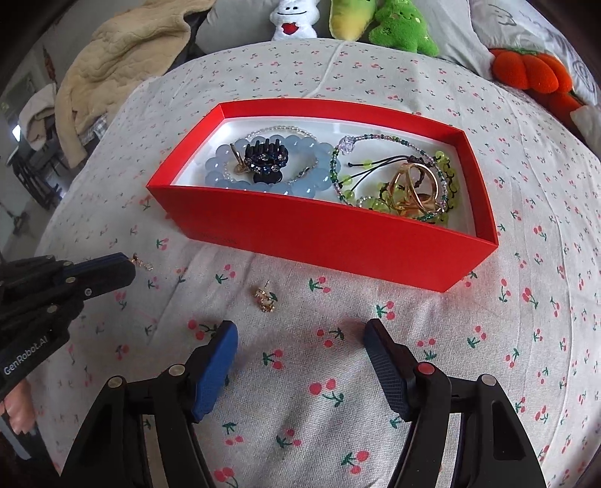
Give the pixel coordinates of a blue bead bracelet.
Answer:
(301, 165)

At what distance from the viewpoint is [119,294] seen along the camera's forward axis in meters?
0.135

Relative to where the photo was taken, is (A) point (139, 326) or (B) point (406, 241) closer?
(B) point (406, 241)

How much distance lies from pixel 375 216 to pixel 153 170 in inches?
8.84

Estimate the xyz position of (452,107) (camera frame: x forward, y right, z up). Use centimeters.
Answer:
(19.4, 18.9, 19.6)

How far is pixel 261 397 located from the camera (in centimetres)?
10.1

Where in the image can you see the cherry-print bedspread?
[526,168]

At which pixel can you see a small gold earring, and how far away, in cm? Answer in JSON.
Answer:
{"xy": [266, 298], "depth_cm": 12.7}

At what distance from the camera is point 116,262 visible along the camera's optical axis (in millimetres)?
111

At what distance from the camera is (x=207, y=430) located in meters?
0.091

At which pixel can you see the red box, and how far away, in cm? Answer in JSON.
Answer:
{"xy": [337, 240], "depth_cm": 10.3}

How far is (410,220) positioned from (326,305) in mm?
63

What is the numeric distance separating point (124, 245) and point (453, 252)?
0.223 m

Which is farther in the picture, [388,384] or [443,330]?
[443,330]

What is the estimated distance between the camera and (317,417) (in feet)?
0.309

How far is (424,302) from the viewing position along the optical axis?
0.115 m

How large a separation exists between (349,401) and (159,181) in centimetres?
15.6

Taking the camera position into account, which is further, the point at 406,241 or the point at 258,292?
the point at 258,292

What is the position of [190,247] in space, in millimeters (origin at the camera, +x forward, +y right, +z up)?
(146, -76, 11)

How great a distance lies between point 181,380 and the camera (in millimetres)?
66

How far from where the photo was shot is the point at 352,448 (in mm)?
83
